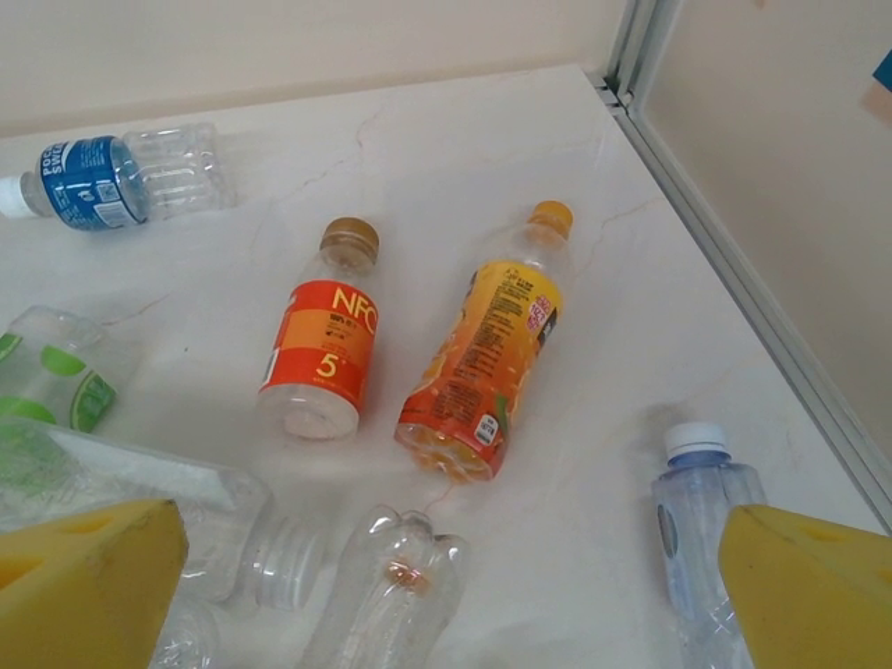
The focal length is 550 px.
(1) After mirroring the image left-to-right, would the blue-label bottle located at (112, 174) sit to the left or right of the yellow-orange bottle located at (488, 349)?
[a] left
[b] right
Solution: b
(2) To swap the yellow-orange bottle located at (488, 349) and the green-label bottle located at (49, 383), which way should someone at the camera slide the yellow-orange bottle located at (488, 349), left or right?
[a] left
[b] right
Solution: a
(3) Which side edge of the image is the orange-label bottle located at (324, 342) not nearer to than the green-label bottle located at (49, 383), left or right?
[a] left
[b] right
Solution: a
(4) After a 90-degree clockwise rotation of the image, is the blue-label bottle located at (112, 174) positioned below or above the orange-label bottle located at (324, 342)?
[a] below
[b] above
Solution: b
